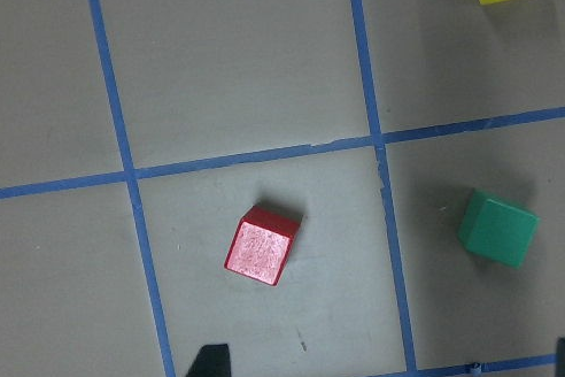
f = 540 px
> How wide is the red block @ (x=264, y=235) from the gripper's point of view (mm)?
48 millimeters
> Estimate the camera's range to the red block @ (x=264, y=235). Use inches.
18.5 inches
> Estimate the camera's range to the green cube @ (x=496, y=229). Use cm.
45.6 centimeters
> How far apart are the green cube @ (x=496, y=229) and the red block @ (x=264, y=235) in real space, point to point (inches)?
7.9 inches
